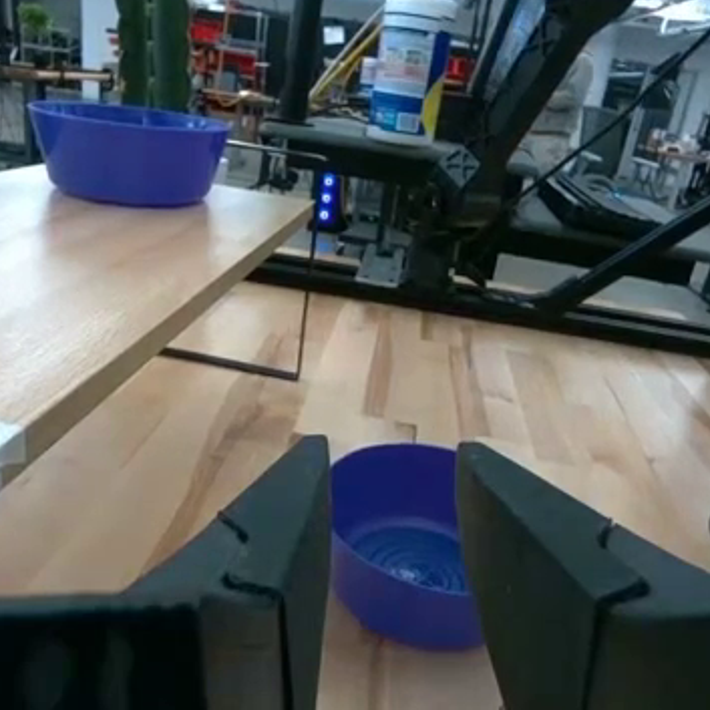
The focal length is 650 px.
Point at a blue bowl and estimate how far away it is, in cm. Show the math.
Location: (131, 155)
Edge pixels: (40, 145), (216, 167)
Span in the image = √((216 − 40)² + (167 − 145)²) = 177 px
Physical span ≈ 10.5 cm
Depth = focal length × physical span / span in the image = 650 × 10.5 / 177 = 38.6 cm
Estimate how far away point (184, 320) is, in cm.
25.9
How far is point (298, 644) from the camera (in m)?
0.071
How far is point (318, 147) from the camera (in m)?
1.040
